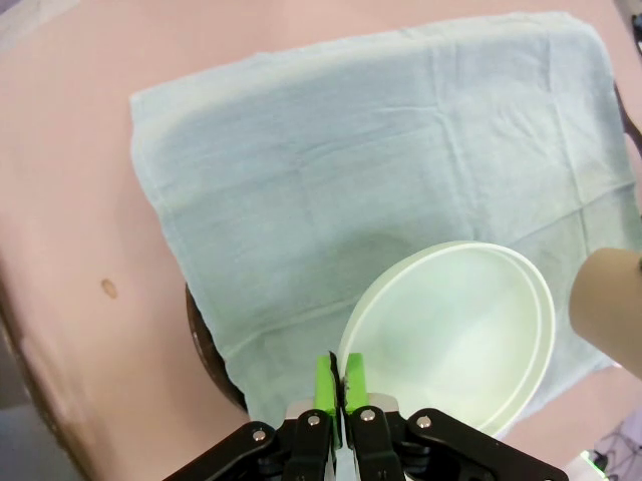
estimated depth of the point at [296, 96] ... 21.1 centimetres.
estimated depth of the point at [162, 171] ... 19.3 centimetres.
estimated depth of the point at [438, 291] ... 16.1 centimetres.
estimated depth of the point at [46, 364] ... 20.7 centimetres.
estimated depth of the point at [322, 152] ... 21.8 centimetres.
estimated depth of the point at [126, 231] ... 21.5 centimetres.
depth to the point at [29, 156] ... 19.0 centimetres.
